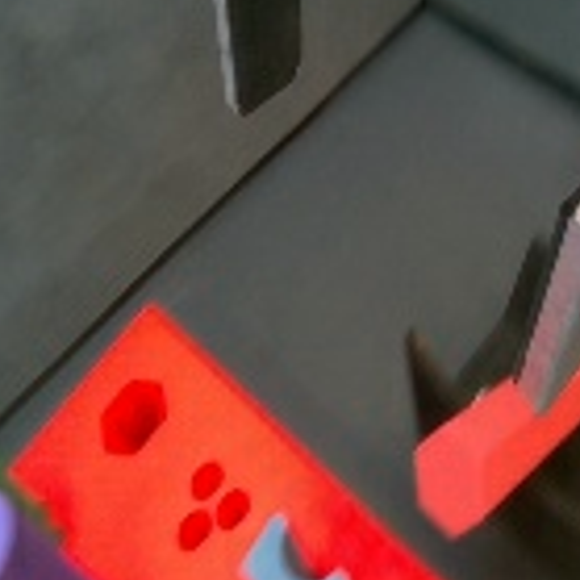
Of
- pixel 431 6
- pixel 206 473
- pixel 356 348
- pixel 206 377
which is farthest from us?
pixel 431 6

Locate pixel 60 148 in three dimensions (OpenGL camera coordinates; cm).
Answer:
(-15.3, 7.1, -45.6)

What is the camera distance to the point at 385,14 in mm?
530

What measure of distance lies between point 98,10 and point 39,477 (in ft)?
0.796

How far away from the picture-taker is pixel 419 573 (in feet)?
0.922

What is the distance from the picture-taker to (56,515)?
1.131ft

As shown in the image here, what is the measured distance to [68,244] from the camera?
1.501 ft

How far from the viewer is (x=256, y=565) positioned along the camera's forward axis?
0.250 metres

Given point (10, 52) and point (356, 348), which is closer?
point (356, 348)

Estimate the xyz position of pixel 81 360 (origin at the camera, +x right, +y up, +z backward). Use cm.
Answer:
(-14.2, -3.7, -45.9)

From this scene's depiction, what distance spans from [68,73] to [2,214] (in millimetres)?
84

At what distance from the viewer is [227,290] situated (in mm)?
456

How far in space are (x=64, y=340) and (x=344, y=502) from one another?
0.238m

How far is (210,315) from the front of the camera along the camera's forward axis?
1.472ft

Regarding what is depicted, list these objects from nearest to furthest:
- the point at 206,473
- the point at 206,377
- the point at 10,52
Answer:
the point at 206,473 < the point at 206,377 < the point at 10,52

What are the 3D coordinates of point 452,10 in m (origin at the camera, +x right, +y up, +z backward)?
(0.131, 0.169, -0.525)

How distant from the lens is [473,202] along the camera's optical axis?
1.437 ft

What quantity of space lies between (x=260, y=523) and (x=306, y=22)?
308 mm

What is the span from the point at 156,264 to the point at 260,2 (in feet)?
1.108

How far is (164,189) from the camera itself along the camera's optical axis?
47.6cm

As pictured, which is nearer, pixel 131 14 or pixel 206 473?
pixel 206 473

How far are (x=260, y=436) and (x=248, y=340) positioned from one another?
0.333 ft

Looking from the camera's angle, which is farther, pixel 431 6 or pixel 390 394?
pixel 431 6
